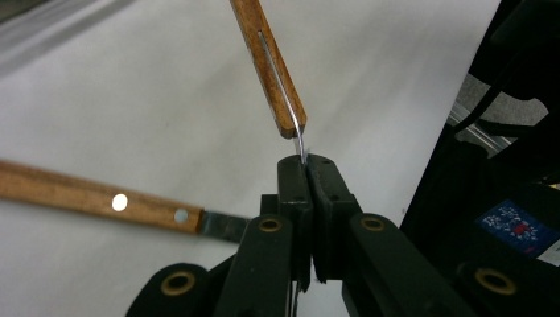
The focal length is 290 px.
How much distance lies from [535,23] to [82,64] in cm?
20.6

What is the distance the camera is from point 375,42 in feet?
0.751

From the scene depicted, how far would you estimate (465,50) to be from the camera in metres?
0.258

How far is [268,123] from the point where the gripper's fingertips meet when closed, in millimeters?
70

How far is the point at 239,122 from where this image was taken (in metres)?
0.171

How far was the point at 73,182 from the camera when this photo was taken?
0.414 feet

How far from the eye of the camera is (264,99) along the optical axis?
0.594 ft

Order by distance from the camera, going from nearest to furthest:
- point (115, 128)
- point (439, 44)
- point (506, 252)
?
point (115, 128)
point (506, 252)
point (439, 44)

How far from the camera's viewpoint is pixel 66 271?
0.122 metres

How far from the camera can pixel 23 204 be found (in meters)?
0.127

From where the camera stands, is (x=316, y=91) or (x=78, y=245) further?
(x=316, y=91)

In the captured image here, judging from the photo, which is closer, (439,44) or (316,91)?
(316,91)

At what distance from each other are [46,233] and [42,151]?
40mm

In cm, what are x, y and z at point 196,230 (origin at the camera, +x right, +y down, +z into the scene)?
(-3.9, 3.4, 13.4)

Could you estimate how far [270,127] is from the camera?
175 mm

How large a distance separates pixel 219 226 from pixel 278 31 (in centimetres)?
14.4

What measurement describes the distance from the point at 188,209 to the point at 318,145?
8.7cm

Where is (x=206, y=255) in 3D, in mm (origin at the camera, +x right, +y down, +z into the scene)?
(-36, 47, 139)

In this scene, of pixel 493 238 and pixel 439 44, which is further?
pixel 439 44

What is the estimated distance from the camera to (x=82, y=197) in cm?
12.5

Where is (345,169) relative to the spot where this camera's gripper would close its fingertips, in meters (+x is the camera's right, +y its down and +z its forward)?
(0.031, -0.001, 0.065)

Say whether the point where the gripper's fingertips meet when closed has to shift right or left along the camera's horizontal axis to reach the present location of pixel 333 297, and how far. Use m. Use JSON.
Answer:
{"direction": "right", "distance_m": 0.018}

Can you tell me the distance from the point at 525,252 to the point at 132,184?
277 mm

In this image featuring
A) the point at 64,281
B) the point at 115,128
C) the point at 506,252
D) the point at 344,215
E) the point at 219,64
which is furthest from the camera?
the point at 506,252

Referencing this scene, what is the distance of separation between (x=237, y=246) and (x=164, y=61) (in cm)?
11.7

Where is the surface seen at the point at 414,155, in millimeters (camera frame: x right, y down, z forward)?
(92, -2, 197)

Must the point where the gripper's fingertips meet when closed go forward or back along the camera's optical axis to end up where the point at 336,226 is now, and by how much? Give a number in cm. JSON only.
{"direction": "back", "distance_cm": 4.4}
